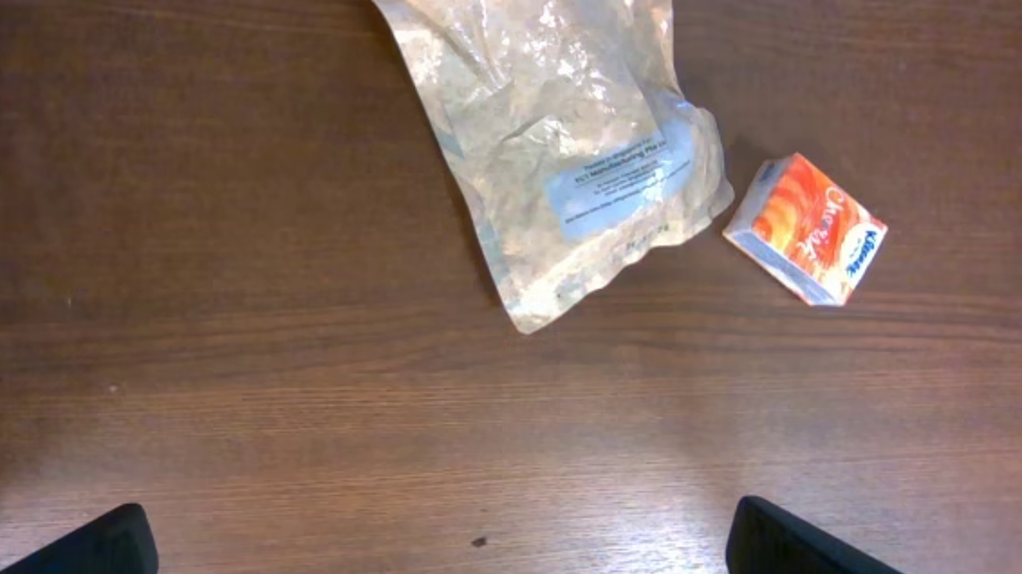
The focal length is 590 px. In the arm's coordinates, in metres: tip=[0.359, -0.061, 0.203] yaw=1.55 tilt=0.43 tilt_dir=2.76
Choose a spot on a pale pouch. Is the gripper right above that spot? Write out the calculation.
Pale pouch: at (582, 150)
Spot straight below the gripper: (377, 368)
Error right in the picture: about 0.097 m
Error up in the picture: about 0.110 m
Picture right, in the arm's axes = (cos(yaw), sin(yaw)) = (cos(1.55), sin(1.55)) = (0.021, 1.000)
Picture up, in the arm's axes = (-sin(yaw), cos(yaw)) = (-1.000, 0.021)
Move = error right * picture right + error up * picture up = 0.097 * (0.021, 1.000) + 0.110 * (-1.000, 0.021) = (-0.108, 0.099) m
Goal = tip + move = (0.359, -0.061) + (-0.108, 0.099) = (0.251, 0.038) m
Distance to move = sqrt((-0.108)^2 + 0.099^2) = 0.147 m
Lined up (within 0.02 m)? 0.147 >= 0.02, so no
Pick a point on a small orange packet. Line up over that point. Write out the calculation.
Small orange packet: at (802, 228)
Spot straight below the gripper: (377, 368)
Error right in the picture: about 0.221 m
Error up in the picture: about 0.077 m
Picture right, in the arm's axes = (cos(yaw), sin(yaw)) = (cos(1.55), sin(1.55)) = (0.021, 1.000)
Picture up, in the arm's axes = (-sin(yaw), cos(yaw)) = (-1.000, 0.021)
Move = error right * picture right + error up * picture up = 0.221 * (0.021, 1.000) + 0.077 * (-1.000, 0.021) = (-0.072, 0.223) m
Goal = tip + move = (0.359, -0.061) + (-0.072, 0.223) = (0.287, 0.162) m
Distance to move = sqrt((-0.072)^2 + 0.223^2) = 0.234 m
Lined up already (within 0.02 m)? 0.234 >= 0.02, so no
